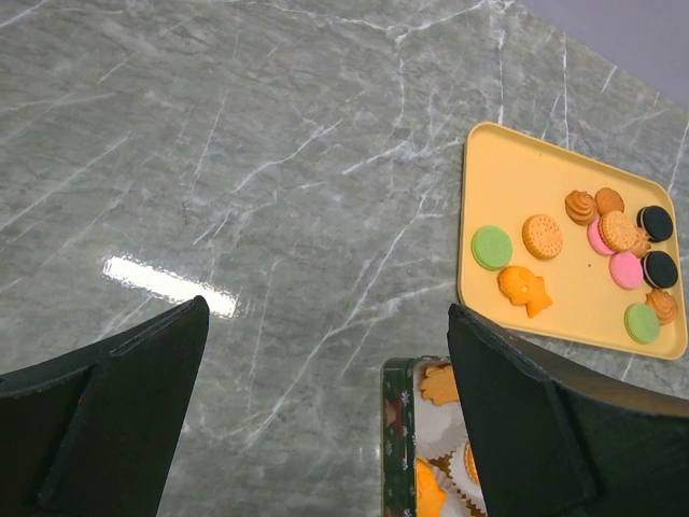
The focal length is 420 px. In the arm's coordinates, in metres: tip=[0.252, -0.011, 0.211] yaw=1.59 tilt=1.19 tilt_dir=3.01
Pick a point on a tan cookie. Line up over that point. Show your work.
Tan cookie: pixel (438, 387)
Spot straight below the gripper: (247, 349)
Gap right in the image ≈ 0.160 m
Gap up in the image ≈ -0.027 m
Image right, in the arm's axes = (cos(yaw), sin(yaw)) = (cos(1.59), sin(1.59)) = (-0.019, 1.000)
Image up, in the arm's axes = (-sin(yaw), cos(yaw)) = (-1.000, -0.019)
Move = gap right × image right + gap up × image up = 0.160 × (-0.019, 1.000) + (-0.027) × (-1.000, -0.019) = (0.024, 0.161) m
New position = tip + move = (0.252, -0.011) + (0.024, 0.161) = (0.276, 0.150) m
Length of the move = √(0.024² + 0.161²) = 0.163 m
Lined up before moving (within 0.02 m)? 0.163 ≥ 0.02, so no
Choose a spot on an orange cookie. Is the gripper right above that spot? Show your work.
Orange cookie: pixel (542, 234)
Spot straight below the gripper: (247, 349)
Gap right in the image ≈ 0.297 m
Gap up in the image ≈ 0.128 m
Image right, in the arm's axes = (cos(yaw), sin(yaw)) = (cos(1.59), sin(1.59)) = (-0.019, 1.000)
Image up, in the arm's axes = (-sin(yaw), cos(yaw)) = (-1.000, -0.019)
Move = gap right × image right + gap up × image up = 0.297 × (-0.019, 1.000) + 0.128 × (-1.000, -0.019) = (-0.134, 0.295) m
New position = tip + move = (0.252, -0.011) + (-0.134, 0.295) = (0.118, 0.284) m
Length of the move = √((-0.134)² + 0.295²) = 0.324 m
Lined up (within 0.02 m)? 0.324 ≥ 0.02, so no
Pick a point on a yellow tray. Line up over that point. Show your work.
Yellow tray: pixel (520, 177)
Spot straight below the gripper: (247, 349)
Gap right in the image ≈ 0.286 m
Gap up in the image ≈ 0.198 m
Image right, in the arm's axes = (cos(yaw), sin(yaw)) = (cos(1.59), sin(1.59)) = (-0.019, 1.000)
Image up, in the arm's axes = (-sin(yaw), cos(yaw)) = (-1.000, -0.019)
Move = gap right × image right + gap up × image up = 0.286 × (-0.019, 1.000) + 0.198 × (-1.000, -0.019) = (-0.203, 0.282) m
New position = tip + move = (0.252, -0.011) + (-0.203, 0.282) = (0.049, 0.271) m
Length of the move = √((-0.203)² + 0.282²) = 0.347 m
Lined up before moving (within 0.02 m)? 0.347 ≥ 0.02, so no
